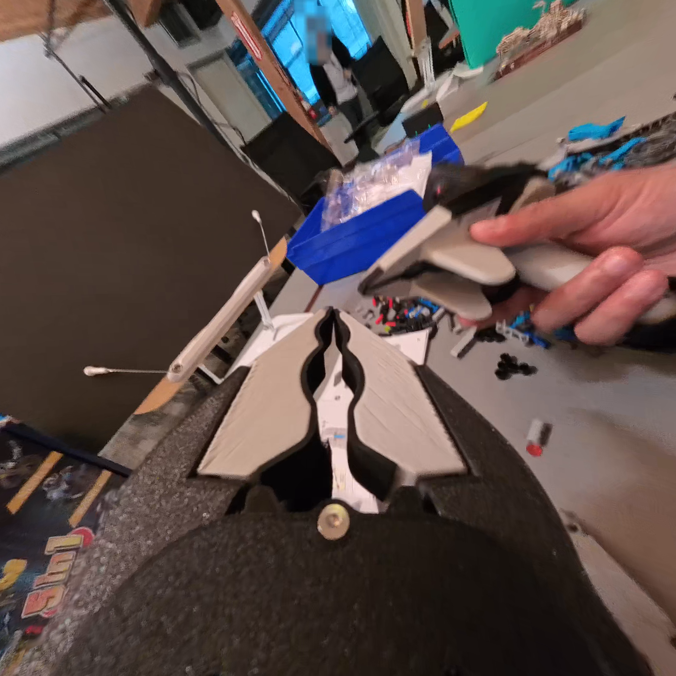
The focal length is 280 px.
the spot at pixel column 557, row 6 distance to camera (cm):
77.5
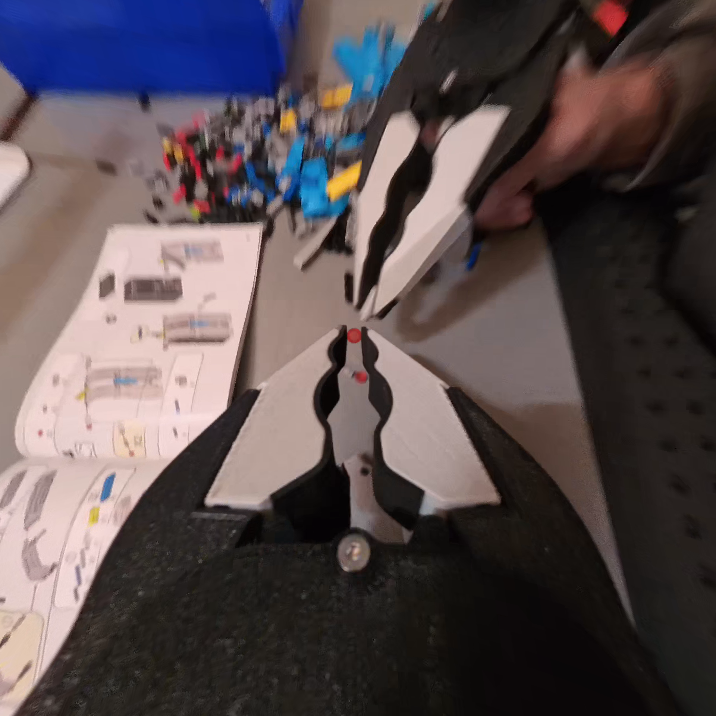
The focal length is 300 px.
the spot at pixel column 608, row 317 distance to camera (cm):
20.2
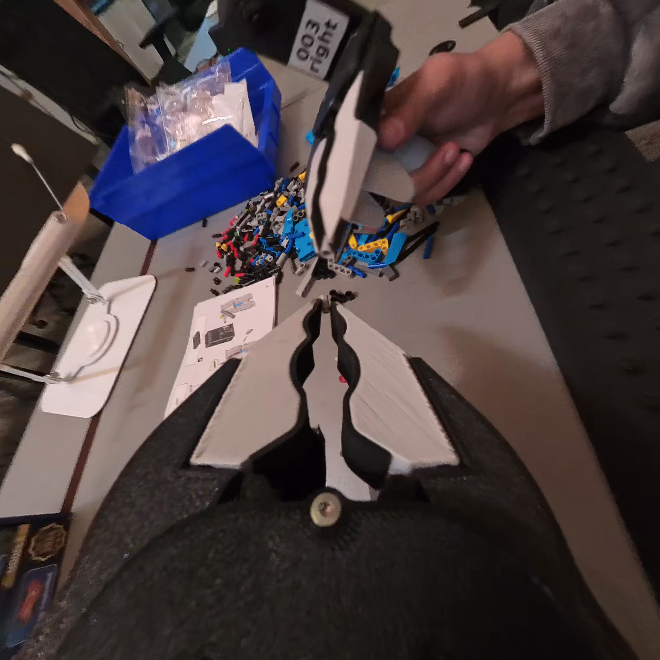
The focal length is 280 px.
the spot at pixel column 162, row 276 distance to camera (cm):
44.4
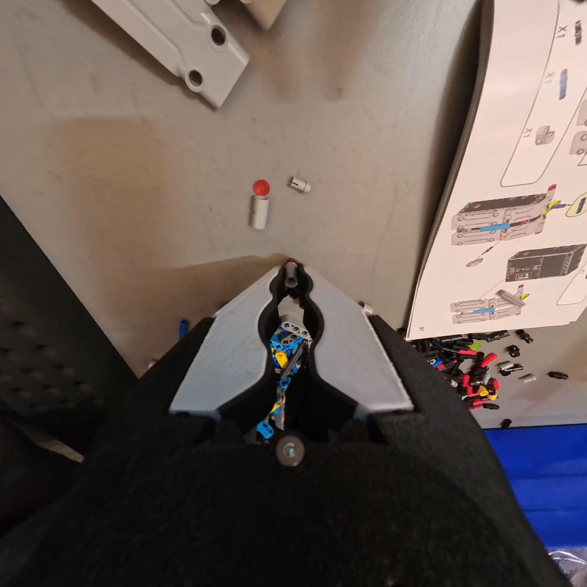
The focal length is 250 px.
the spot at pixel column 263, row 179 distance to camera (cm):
12.8
